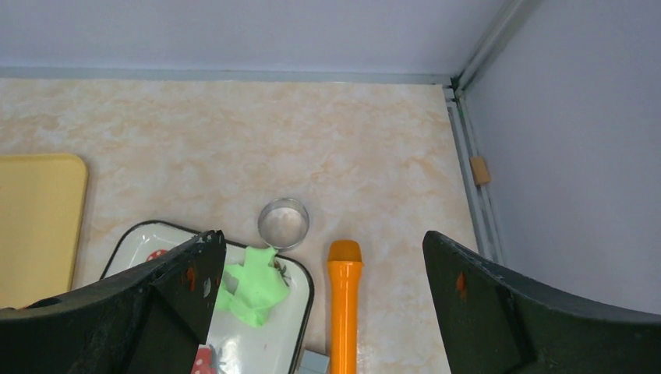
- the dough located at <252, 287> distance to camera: 432 mm
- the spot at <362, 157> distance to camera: 543 mm
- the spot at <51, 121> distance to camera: 504 mm
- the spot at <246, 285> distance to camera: 433 mm
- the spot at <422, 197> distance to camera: 529 mm
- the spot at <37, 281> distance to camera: 425 mm
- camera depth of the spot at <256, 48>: 536 mm
